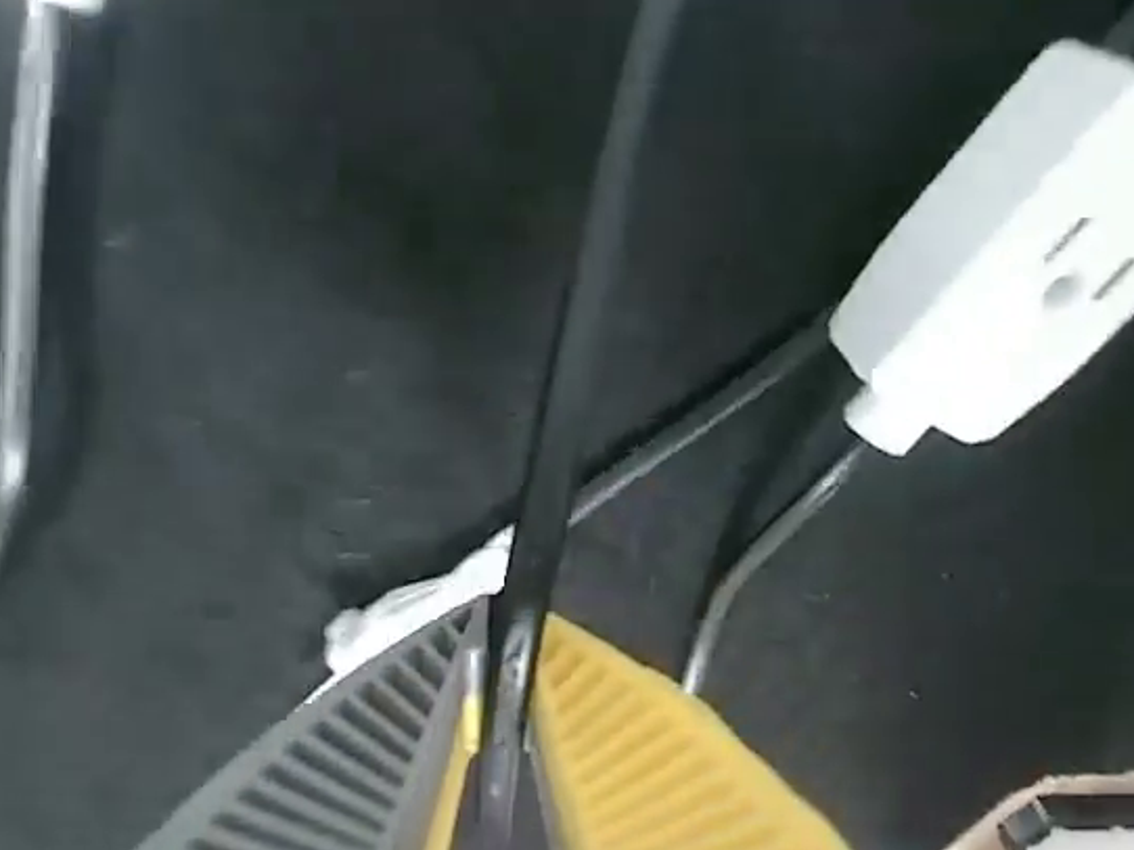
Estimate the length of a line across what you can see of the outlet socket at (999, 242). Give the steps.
Physical span ~ 3.3 cm
Edges: (938, 179), (1102, 349)
Span in the image = sqrt((1102 - 938)**2 + (349 - 179)**2) = 236 px
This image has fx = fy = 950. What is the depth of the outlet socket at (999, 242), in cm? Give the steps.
Depth = focal length * physical span / span in the image = 950 * 3.3 / 236 = 13.3 cm
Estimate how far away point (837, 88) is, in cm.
13.0
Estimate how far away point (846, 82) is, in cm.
13.0
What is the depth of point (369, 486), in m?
0.156
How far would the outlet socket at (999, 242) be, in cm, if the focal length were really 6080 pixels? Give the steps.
Depth = focal length * physical span / span in the image = 6080 * 3.3 / 236 = 85.0 cm
